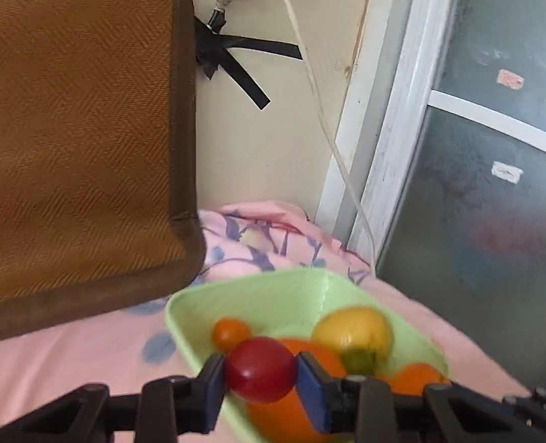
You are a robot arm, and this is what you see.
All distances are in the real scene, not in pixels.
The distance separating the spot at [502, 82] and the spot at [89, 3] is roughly 0.454 m.
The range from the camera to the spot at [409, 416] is 0.084 m.
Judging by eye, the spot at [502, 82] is 0.380 m from the camera.
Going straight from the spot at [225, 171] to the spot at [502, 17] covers 0.419 m.
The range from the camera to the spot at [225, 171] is 0.471 m.
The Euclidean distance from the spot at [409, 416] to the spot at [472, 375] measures 0.291 m.
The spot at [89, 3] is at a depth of 0.267 m.
